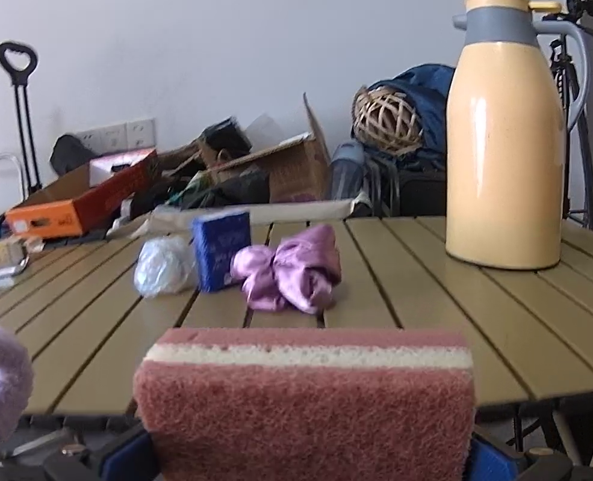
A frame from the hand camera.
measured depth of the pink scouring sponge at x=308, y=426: 10.1 cm
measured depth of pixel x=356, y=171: 89.6 cm
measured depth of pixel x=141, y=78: 122.2 cm
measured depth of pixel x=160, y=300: 42.4 cm
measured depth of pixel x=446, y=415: 9.5 cm
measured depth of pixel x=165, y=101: 124.1 cm
